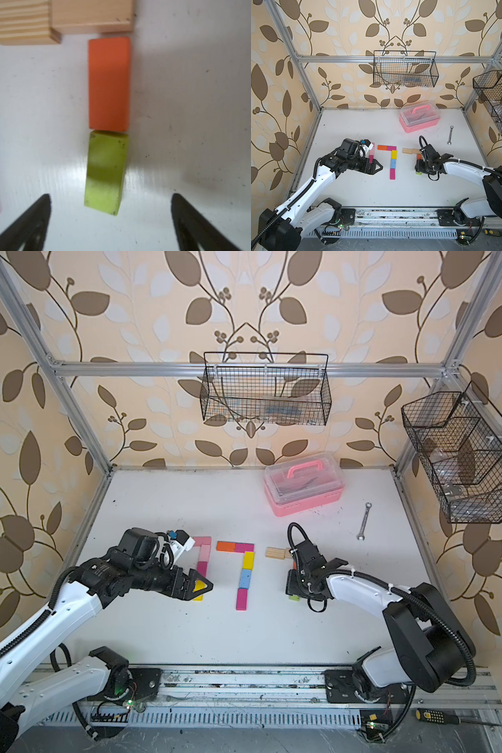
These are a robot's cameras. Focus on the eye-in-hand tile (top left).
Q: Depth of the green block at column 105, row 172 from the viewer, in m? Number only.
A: 0.114
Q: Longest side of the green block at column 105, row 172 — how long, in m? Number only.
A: 0.064
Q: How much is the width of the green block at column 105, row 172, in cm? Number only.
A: 3.1
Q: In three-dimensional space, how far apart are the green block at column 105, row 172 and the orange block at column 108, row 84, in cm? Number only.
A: 6.5
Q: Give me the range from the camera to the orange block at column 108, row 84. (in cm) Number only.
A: 10.4
